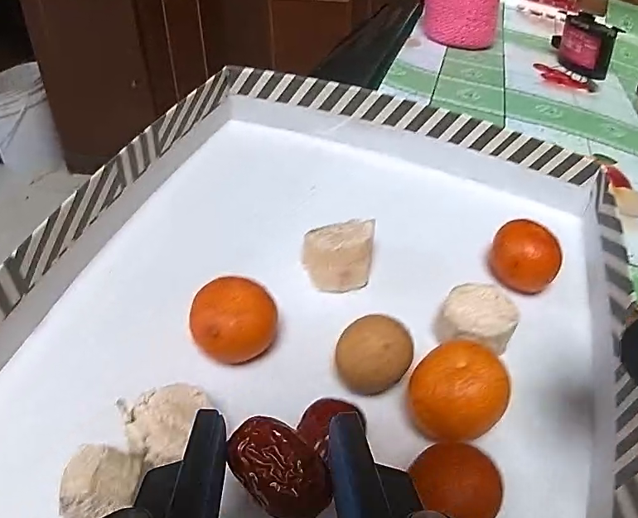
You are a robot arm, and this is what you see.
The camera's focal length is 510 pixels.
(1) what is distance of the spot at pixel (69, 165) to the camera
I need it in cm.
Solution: 163.3
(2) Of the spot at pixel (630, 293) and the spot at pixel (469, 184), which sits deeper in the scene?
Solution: spot at pixel (469, 184)
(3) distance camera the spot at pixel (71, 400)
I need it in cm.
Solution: 16.0
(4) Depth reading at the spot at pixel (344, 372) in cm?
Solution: 16.5
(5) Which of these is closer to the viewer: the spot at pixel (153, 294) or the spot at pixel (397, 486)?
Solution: spot at pixel (397, 486)
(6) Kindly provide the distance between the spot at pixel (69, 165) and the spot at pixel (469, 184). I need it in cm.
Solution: 168.8
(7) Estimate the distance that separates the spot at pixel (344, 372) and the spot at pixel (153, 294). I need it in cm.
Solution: 8.6
